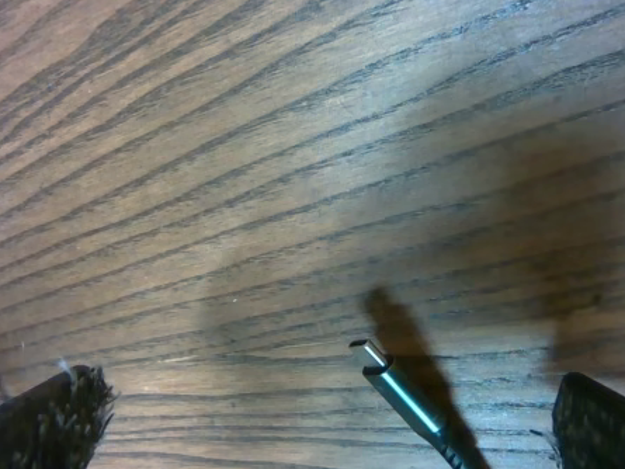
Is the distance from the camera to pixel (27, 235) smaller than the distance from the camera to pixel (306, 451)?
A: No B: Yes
A
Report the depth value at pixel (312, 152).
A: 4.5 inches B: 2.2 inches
A
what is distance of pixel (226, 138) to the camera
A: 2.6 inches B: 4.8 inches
B
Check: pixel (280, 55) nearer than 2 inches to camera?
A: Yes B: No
B
